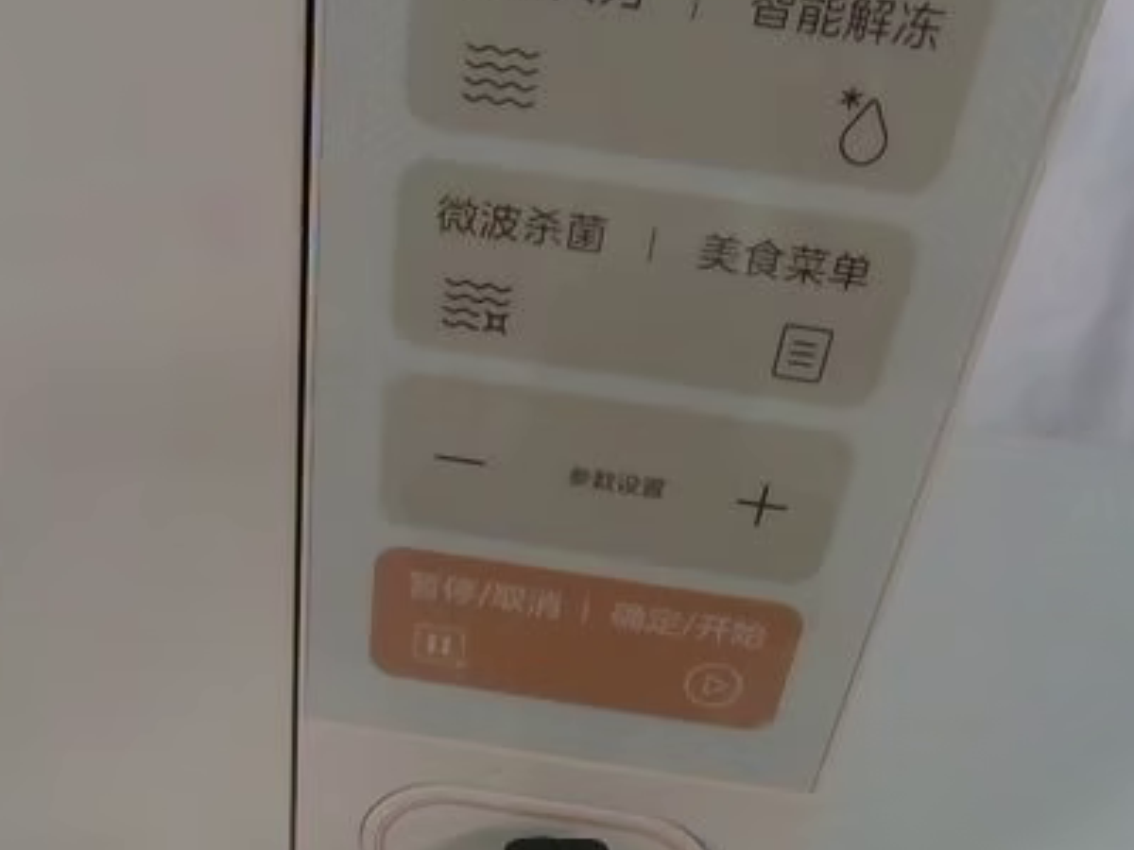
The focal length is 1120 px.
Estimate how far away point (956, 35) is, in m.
0.112
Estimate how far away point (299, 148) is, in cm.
12.4
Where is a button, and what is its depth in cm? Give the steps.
Pixel: (636, 483)
Endpoints: (383, 447), (835, 511)
Apparent size = sqrt((835 - 383)^2 + (511 - 447)^2) = 457 px
True size ≈ 5.8 cm
Distance from the camera = focal length * true size / apparent size = 1120 * 5.8 / 457 = 14.2 cm
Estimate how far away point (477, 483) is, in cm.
14.4
